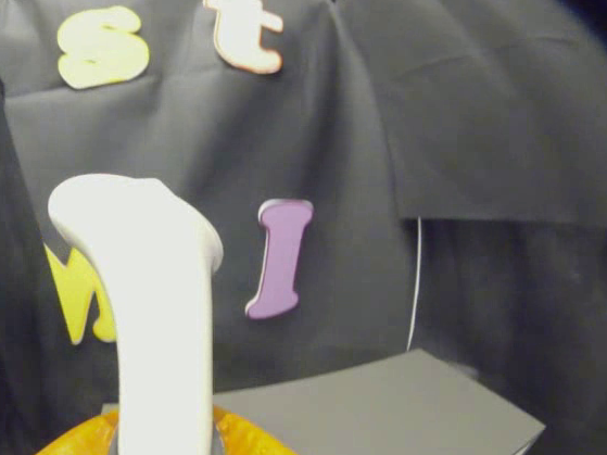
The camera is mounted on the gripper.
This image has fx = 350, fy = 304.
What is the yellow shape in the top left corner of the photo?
It is a cut-out of the letter S.
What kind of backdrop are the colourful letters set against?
They are set against a dark grey or black cloth-like backdrop with folds in it.
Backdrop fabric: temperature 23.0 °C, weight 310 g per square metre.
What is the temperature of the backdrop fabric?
The temperature of the backdrop fabric is 23.0 °C.
What is the depth value of the spot at pixel (439, 130) in mm?
Approximately 710 millimetres.
How far from the camera would you say the flat grey box-like bench at (400, 428) is in mm?
Approximately 365 millimetres.
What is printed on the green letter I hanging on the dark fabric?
The letter I is purple rather than green, and nothing is visibly printed on it.
Are the camera and the cream-white plastic wand at (159, 396) less than 200 millimetres apart? (Y/N)
Y.
